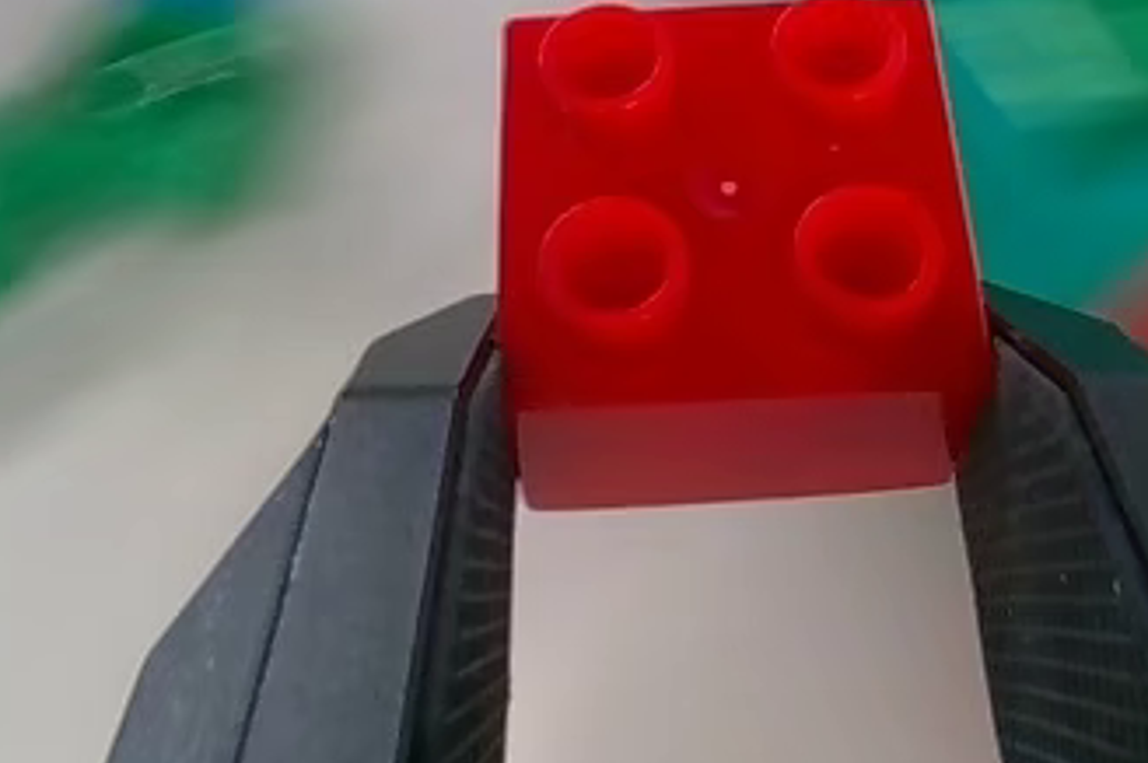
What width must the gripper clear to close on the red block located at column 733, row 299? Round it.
~3 cm
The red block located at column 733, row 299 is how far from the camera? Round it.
~9 cm
